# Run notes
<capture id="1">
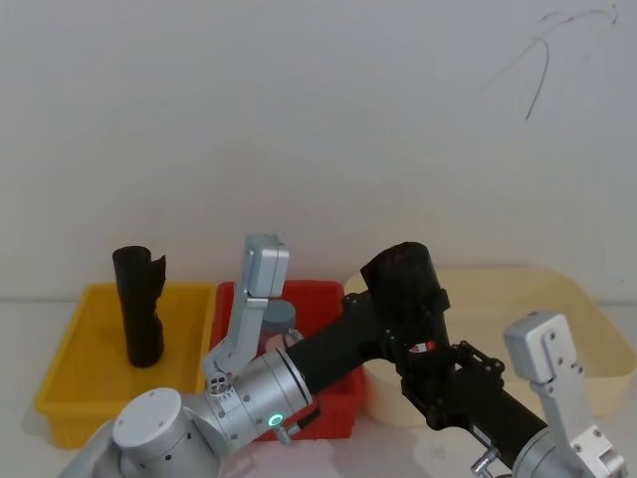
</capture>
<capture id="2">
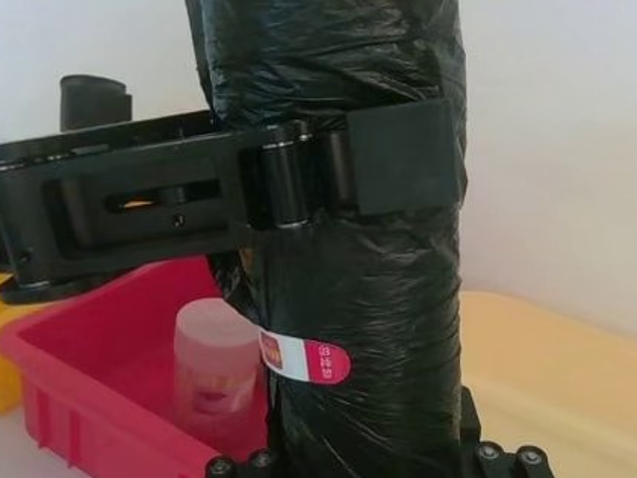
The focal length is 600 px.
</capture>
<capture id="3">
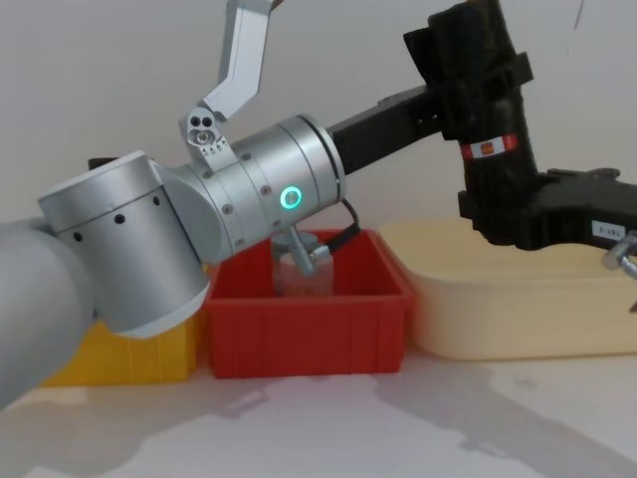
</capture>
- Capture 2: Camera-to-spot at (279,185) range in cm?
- About 10.3 cm.
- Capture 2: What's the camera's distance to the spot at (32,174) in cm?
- About 9.7 cm.
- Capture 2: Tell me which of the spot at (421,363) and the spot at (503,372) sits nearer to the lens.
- The spot at (421,363).
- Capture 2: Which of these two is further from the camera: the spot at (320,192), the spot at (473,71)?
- The spot at (473,71).
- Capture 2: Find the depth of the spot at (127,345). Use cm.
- About 40.8 cm.
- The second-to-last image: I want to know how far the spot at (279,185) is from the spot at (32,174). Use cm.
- About 3.9 cm.
